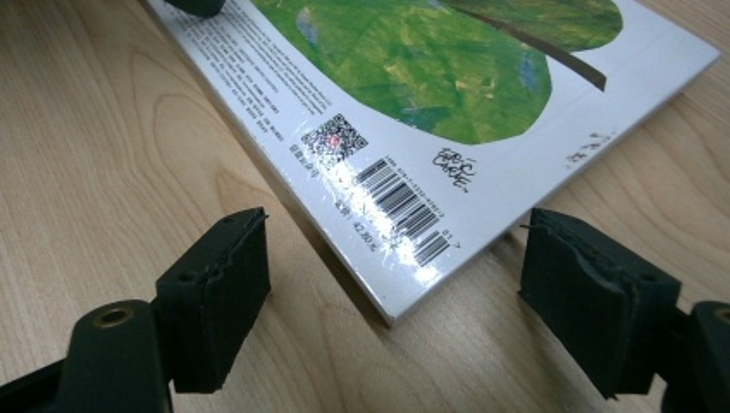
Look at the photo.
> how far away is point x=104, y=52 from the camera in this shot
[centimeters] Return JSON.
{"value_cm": 14.8}
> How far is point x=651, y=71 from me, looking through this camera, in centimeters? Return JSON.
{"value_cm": 9.9}
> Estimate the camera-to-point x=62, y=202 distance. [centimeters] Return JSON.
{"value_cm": 12.3}
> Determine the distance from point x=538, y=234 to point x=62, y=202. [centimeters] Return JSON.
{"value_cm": 14.4}
